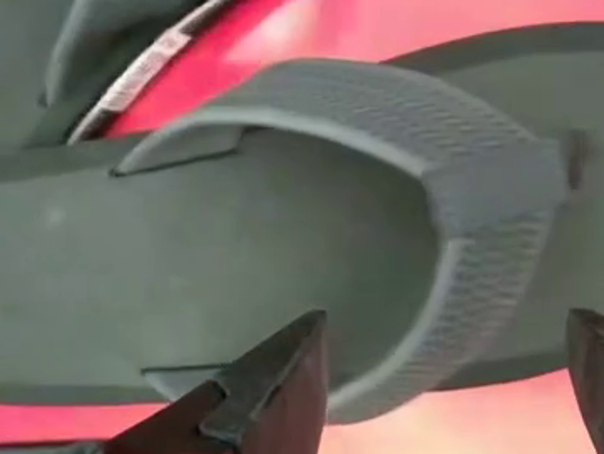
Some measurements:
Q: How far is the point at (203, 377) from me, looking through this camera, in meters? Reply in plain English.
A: The estimated depth of the point at (203, 377) from the camera is 0.174 meters.
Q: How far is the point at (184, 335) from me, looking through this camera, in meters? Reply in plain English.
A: The estimated depth of the point at (184, 335) from the camera is 0.179 meters.
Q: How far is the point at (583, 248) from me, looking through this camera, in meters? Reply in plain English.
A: The estimated depth of the point at (583, 248) from the camera is 0.150 meters.
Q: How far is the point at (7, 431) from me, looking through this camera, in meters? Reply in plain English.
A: The estimated depth of the point at (7, 431) from the camera is 0.235 meters.
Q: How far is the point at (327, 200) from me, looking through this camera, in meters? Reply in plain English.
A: The estimated depth of the point at (327, 200) from the camera is 0.161 meters.
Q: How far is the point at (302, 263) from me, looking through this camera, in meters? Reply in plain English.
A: The estimated depth of the point at (302, 263) from the camera is 0.166 meters.
